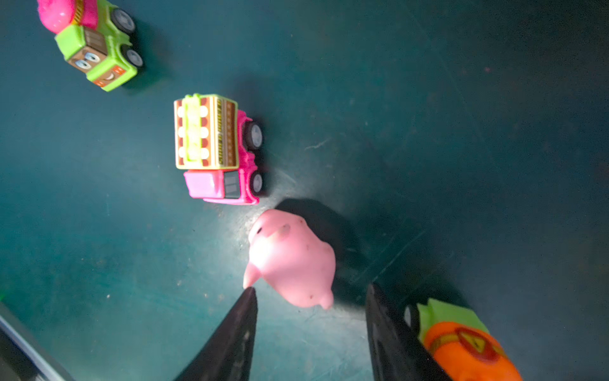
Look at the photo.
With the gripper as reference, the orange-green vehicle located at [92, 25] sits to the left.
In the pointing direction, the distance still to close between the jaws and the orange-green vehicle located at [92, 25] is 8cm.
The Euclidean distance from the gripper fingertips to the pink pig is 2cm.
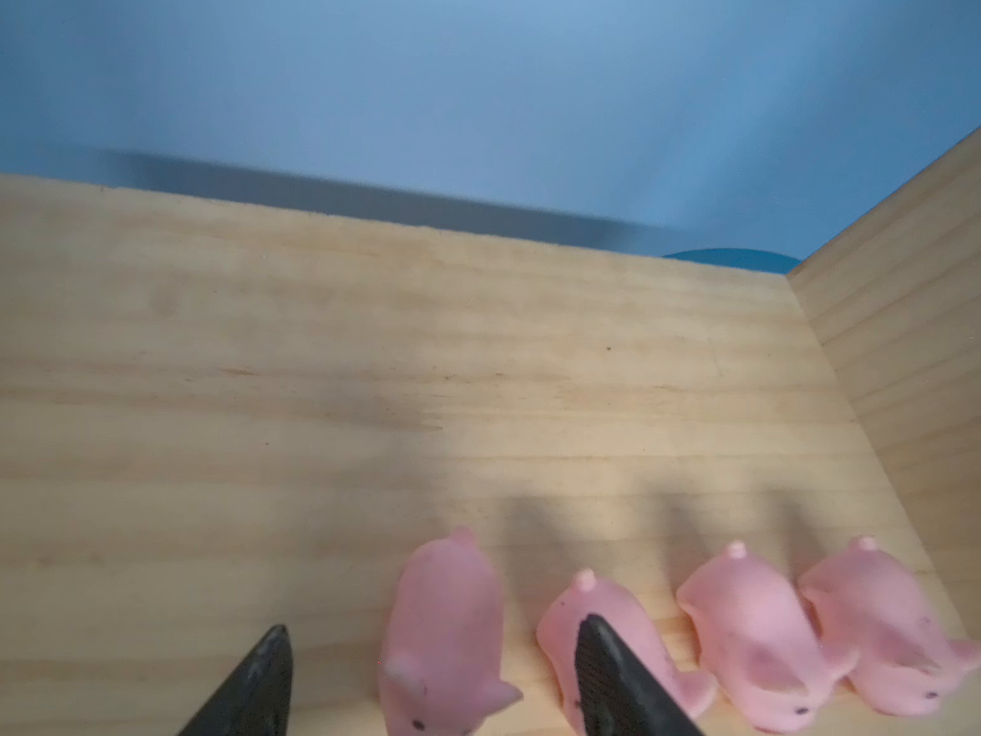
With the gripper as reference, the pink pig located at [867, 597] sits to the right.
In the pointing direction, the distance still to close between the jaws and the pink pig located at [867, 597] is 3cm.
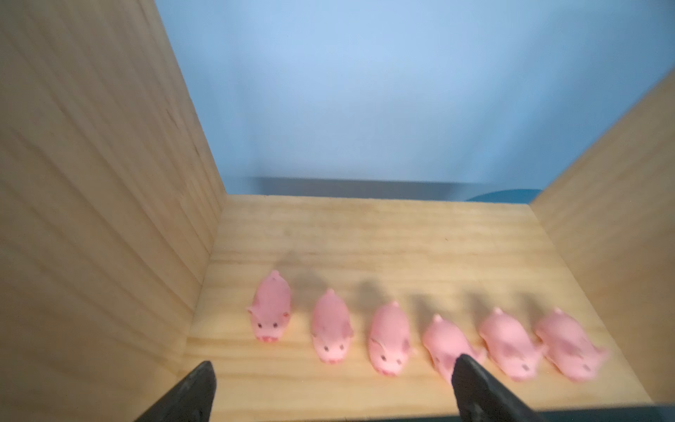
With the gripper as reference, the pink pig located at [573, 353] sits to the right.
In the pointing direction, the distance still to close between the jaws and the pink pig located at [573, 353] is 6cm.
